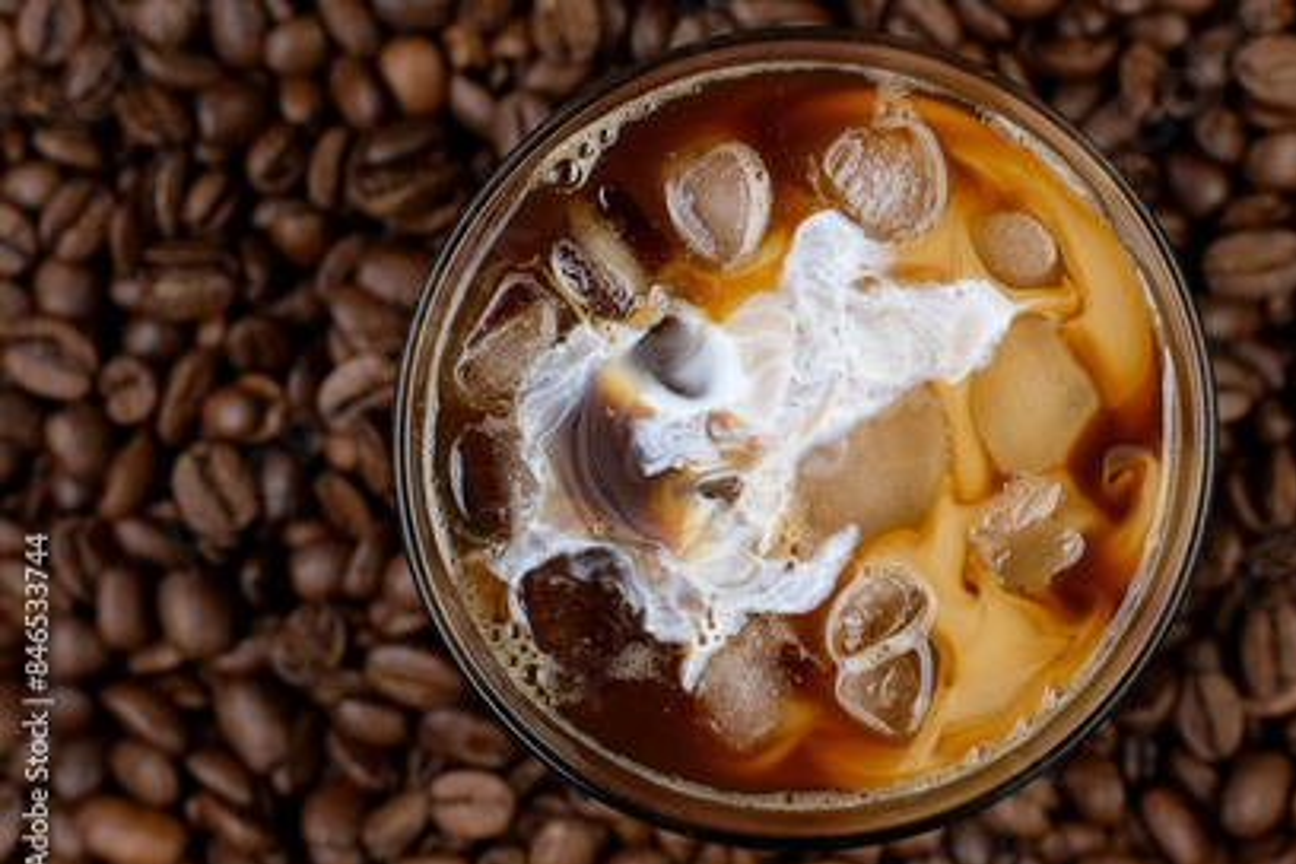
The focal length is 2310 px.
<question>Which of these two is further from the camera: the glass of iced coffee near column 805, row 439, the roasted coffee bean near column 1278, row 659? Tell me briefly.</question>
<answer>The roasted coffee bean is further.</answer>
<question>Which of these two is further from the camera: point column 1253, row 20, the ice cube near column 884, row 649? Tell me briefly.</question>
<answer>Point column 1253, row 20 is further.</answer>
<question>Which of these two is further from the camera: point column 268, row 220, point column 986, row 385? Tell me briefly.</question>
<answer>Point column 268, row 220 is further.</answer>
<question>What's the depth to the glass rim near column 1161, row 300, in cm? Roughly is fine. Tell me briefly.</question>
<answer>23cm, roughly.</answer>
